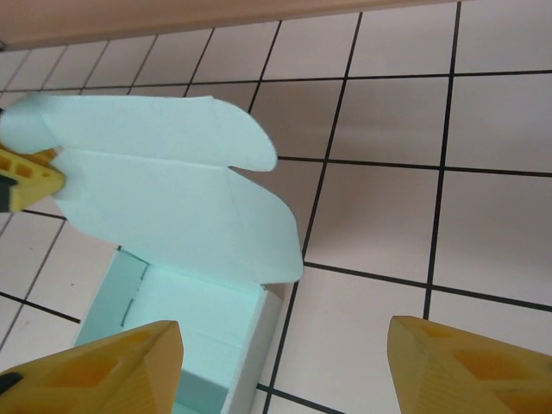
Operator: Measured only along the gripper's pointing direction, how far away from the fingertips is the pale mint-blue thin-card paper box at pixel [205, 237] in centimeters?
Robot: 13.5
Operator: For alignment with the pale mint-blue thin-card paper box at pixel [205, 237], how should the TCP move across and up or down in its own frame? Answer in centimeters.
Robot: 5.1 to the left / 5.0 down
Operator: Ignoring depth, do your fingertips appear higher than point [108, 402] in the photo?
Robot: yes
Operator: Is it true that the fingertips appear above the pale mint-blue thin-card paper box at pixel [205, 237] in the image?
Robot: no
